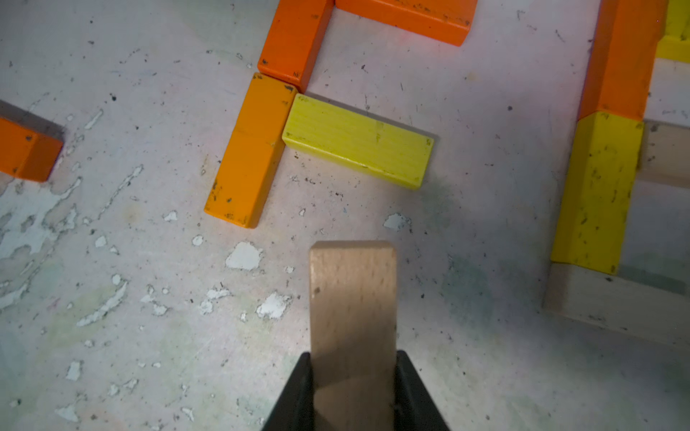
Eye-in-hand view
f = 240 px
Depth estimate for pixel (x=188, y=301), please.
It's roughly 15.8 cm from the lens.

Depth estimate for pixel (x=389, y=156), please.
It's roughly 14.8 cm from the lens.

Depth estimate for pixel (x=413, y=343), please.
It's roughly 15.4 cm from the lens.

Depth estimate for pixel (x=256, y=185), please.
It's roughly 14.8 cm from the lens.

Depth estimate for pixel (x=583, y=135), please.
It's roughly 15.5 cm from the lens.

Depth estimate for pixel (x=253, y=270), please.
It's roughly 15.9 cm from the lens.

